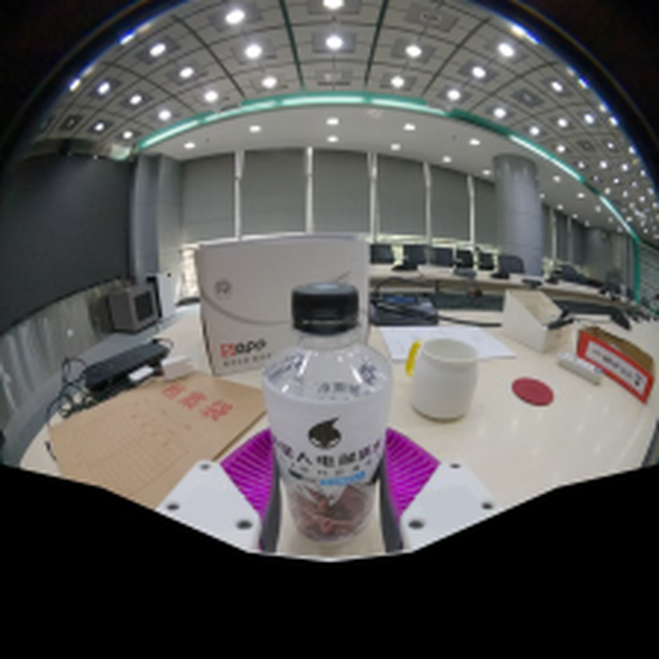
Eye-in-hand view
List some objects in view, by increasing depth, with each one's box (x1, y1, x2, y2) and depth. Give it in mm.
- white mug: [406, 338, 477, 421]; 277 mm
- red round coaster: [512, 380, 553, 406]; 318 mm
- white box: [194, 235, 368, 377]; 392 mm
- white box: [503, 291, 571, 353]; 493 mm
- white paper sheet: [380, 327, 515, 362]; 574 mm
- black office chair: [497, 253, 524, 274]; 3037 mm
- white box: [147, 274, 177, 321]; 3384 mm
- black office chair: [403, 244, 427, 265]; 4952 mm
- black office chair: [371, 244, 394, 265]; 4956 mm
- black office chair: [430, 247, 456, 268]; 5082 mm
- black office chair: [456, 250, 474, 268]; 5303 mm
- black office chair: [480, 253, 494, 271]; 5497 mm

